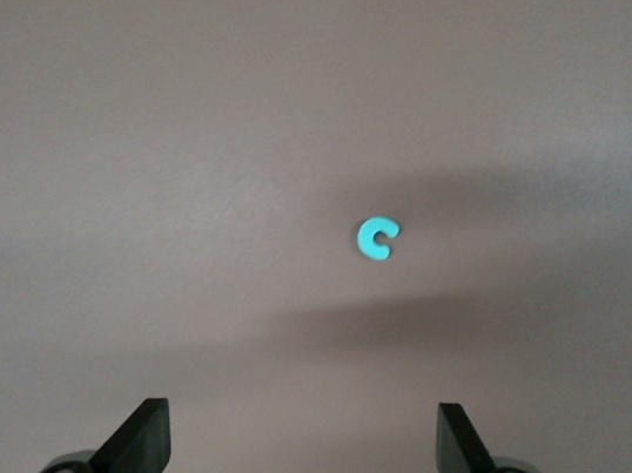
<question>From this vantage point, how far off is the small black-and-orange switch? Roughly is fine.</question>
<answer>Not in view.</answer>
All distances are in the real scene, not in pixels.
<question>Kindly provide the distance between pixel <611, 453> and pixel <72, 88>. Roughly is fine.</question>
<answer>Approx. 16 in.</answer>
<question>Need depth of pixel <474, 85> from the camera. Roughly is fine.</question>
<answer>Approx. 10 in.</answer>
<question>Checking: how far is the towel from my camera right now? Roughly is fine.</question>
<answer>Not in the image.</answer>
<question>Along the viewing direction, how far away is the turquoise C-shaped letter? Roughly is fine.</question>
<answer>Approx. 11 in.</answer>
